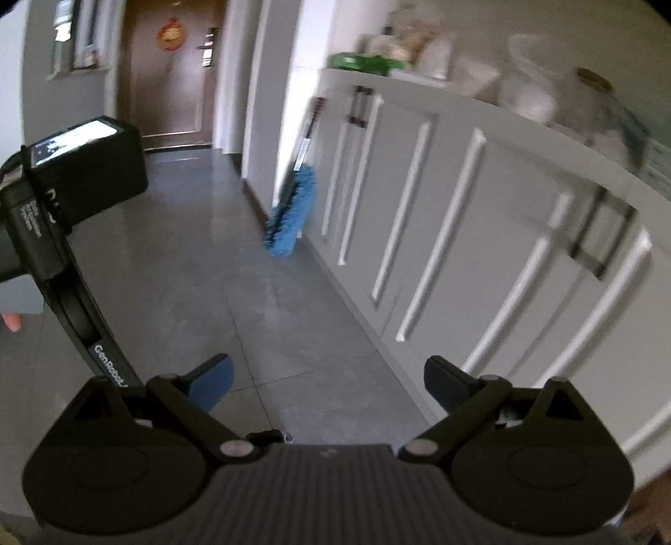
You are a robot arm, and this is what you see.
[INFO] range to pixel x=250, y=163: 65 inches
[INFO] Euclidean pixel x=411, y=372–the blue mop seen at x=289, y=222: 30 inches
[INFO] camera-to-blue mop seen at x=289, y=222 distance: 50 inches
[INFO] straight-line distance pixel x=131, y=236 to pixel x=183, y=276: 19 inches
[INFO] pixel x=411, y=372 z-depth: 34 inches
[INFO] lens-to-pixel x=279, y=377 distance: 36 inches
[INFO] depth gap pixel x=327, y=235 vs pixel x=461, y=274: 21 inches
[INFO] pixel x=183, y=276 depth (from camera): 47 inches
